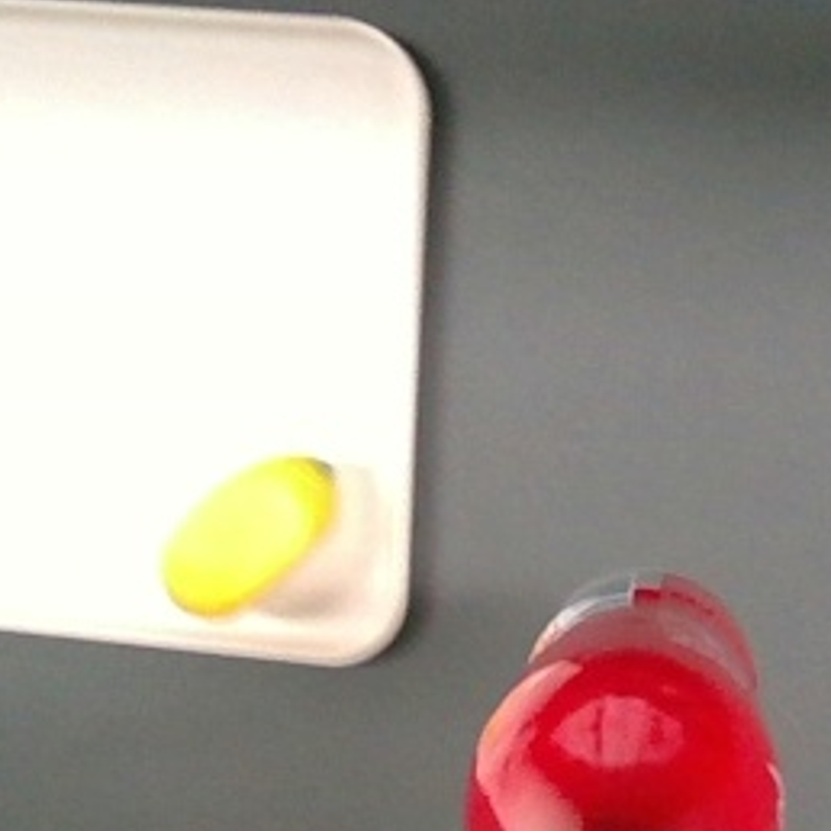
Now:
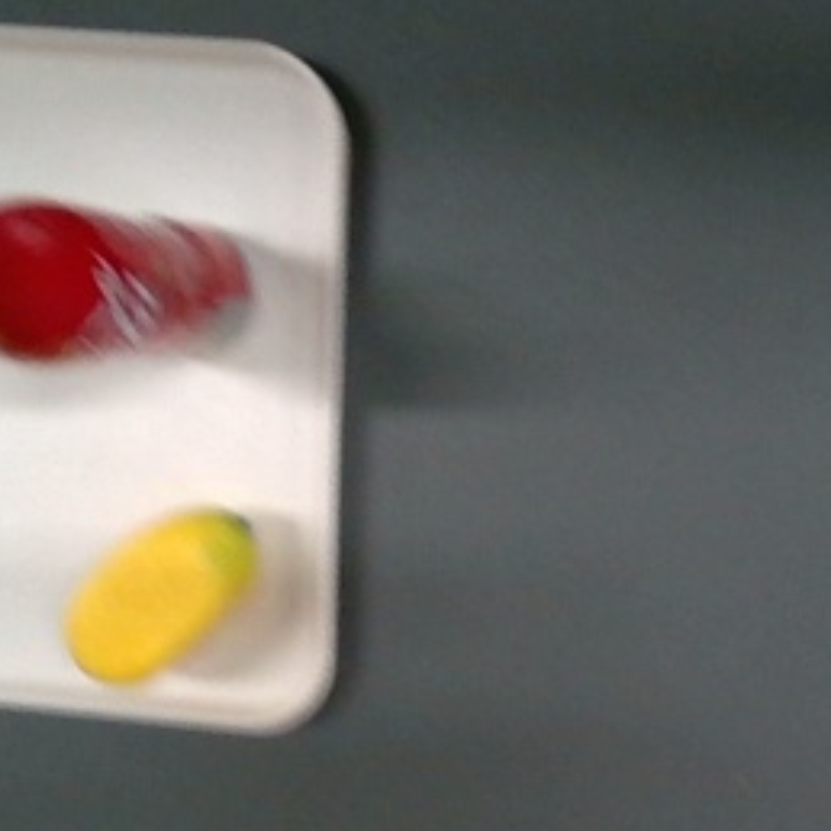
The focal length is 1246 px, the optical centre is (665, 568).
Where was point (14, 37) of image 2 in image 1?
[117, 9]
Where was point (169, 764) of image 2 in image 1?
[247, 699]
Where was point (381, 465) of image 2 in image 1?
[454, 416]
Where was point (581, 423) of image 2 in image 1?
[643, 378]
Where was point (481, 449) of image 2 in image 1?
[549, 401]
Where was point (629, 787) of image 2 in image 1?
hidden
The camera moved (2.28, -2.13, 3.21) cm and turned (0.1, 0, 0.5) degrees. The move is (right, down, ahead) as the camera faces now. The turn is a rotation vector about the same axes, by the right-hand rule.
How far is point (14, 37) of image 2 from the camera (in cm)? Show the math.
Match in image 1: (117, 9)
Lens distortion: too large to triangulate
Estimated depth ≈ 46.6 cm
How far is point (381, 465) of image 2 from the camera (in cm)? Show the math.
Match in image 1: (454, 416)
Lens distortion: small
Without the rotation = (454, 416) rotated by (-0.1, 0, -0.5) degrees = (453, 420)
Shift in x = 453 - 381 = 72 px
Pixels from centre = 453 - 665 = -212 px
Depth = (focal length · move right - pixels from centre · move ahead) / shift = (1246 · 2.28 - (-212) · 3.21) / 72 = (2840.88 - (-680.52)) / 72 = 3521.4 / 72 = 48.9 cm
